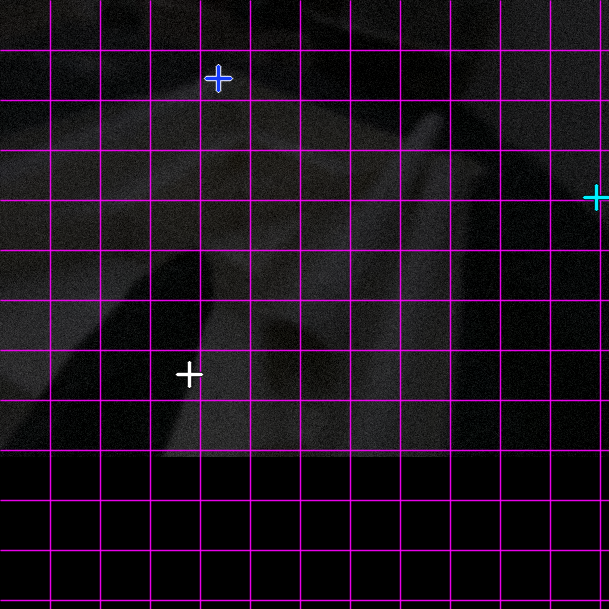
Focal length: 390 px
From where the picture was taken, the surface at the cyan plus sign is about 16.0 in away.
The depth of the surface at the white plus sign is 3.4 in.
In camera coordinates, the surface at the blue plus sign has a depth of 15.0 in.
